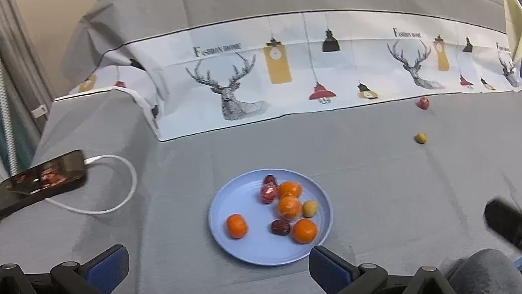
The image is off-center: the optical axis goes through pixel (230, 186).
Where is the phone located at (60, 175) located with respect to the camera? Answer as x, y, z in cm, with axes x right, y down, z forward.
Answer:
[-22.9, -0.8, 34.7]
